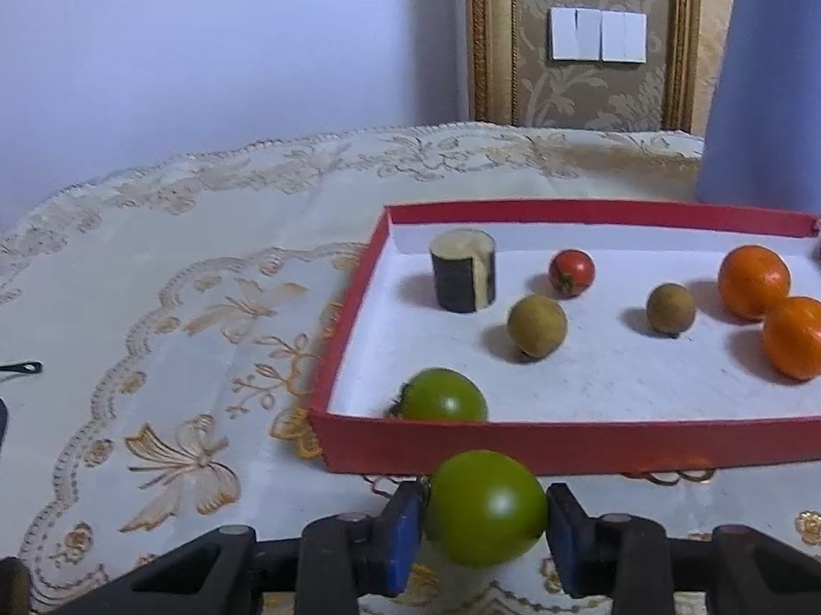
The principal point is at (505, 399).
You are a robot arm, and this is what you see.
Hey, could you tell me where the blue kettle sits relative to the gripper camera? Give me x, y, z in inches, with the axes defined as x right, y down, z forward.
8.9, -7.3, 12.4
